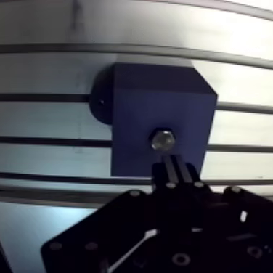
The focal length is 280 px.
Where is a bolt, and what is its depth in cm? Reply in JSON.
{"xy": [163, 139], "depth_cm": 20.3}
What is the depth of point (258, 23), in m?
0.23
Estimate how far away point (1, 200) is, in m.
0.32
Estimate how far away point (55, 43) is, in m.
0.23
